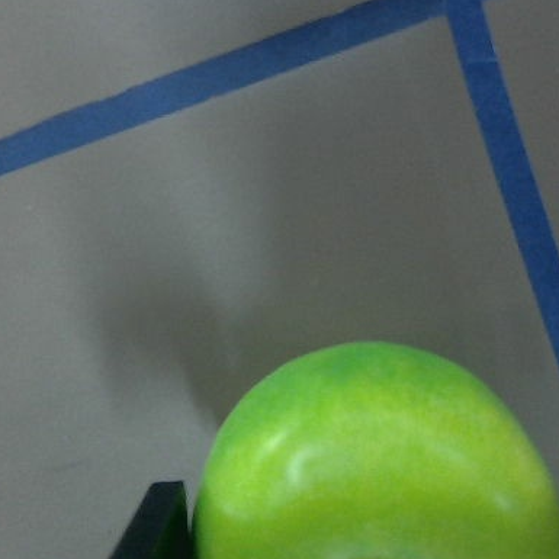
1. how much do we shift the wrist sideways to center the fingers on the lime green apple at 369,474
Left by 0.6 cm
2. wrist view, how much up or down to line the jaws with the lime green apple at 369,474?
Up by 1.5 cm
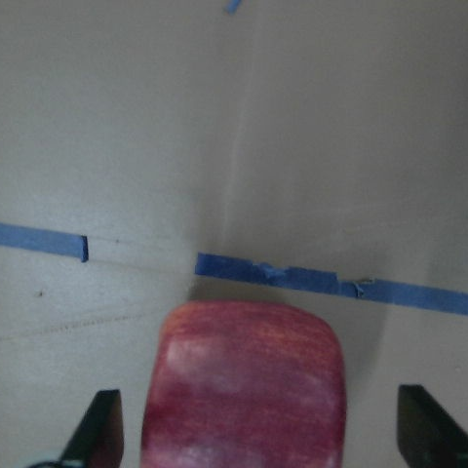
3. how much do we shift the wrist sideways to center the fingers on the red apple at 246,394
Left by 0.5 cm
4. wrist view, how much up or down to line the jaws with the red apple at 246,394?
Up by 1.2 cm
